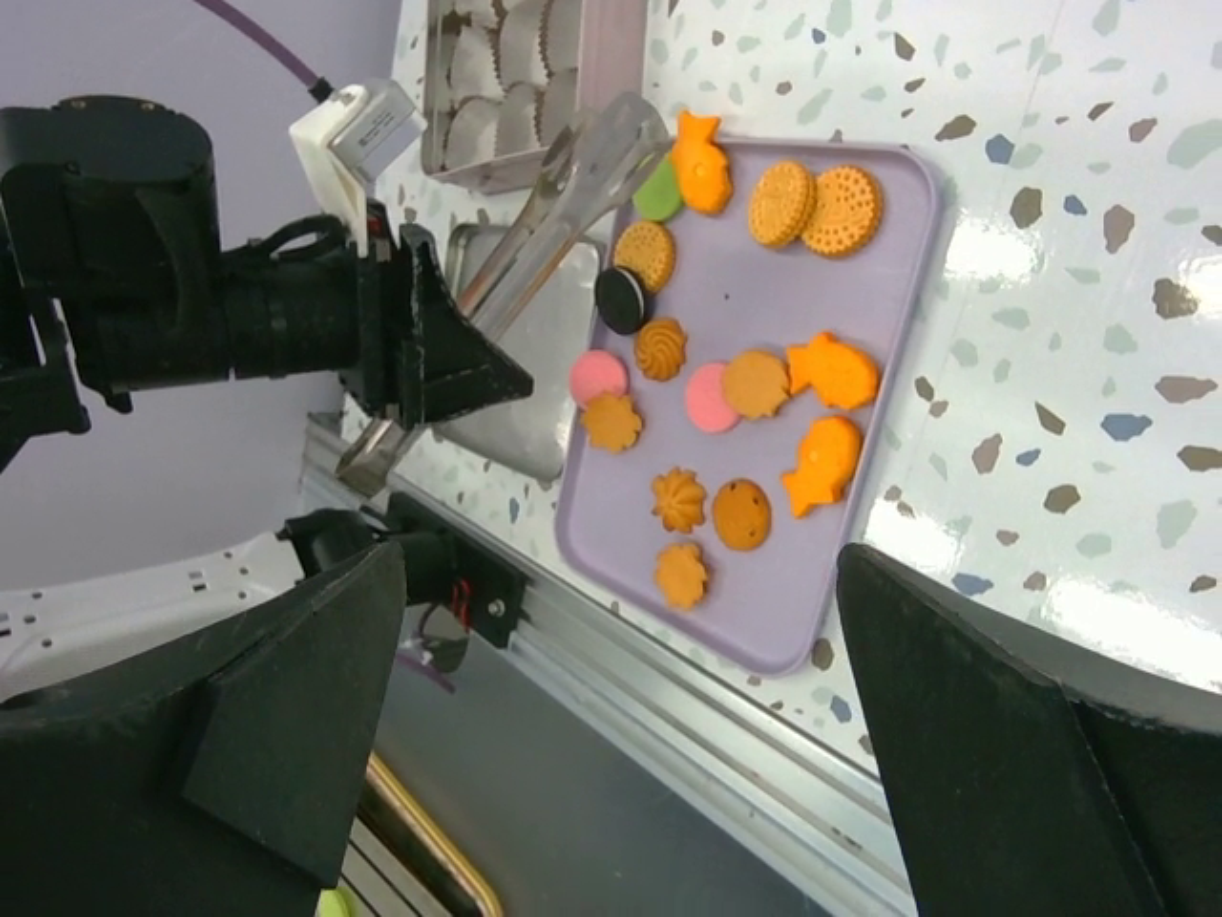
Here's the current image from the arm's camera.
**From where this photo was taken, how far away is the round chip cookie located at (846, 218)?**
0.402 m

**Teleop here, how wide is the round chip cookie located at (846, 218) so I can set the jaws?**
0.036 m

**Let me know the depth of the lilac tray located at (739, 295).**
0.460 m

**Distance from the pink round located at (711, 411) to the round chip cookie located at (846, 218)?**
0.136 m

